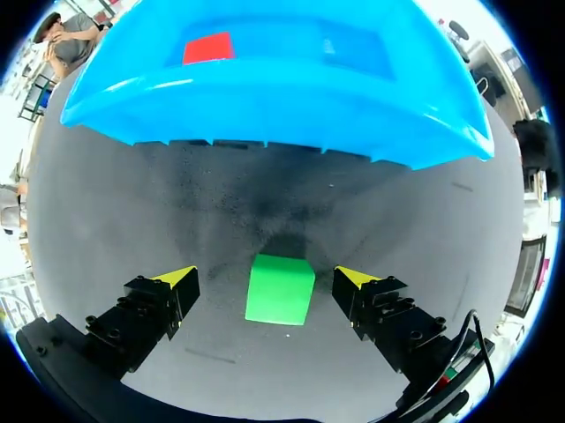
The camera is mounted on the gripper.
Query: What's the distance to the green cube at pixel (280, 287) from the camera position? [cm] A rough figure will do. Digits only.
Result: 8
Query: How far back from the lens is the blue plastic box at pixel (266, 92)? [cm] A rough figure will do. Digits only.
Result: 5
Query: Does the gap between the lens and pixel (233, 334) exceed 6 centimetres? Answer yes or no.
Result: yes
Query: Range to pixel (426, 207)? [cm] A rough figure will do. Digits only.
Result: 11
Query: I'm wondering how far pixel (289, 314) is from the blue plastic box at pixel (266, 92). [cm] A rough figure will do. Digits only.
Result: 9
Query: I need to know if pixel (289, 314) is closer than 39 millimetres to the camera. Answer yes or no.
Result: no
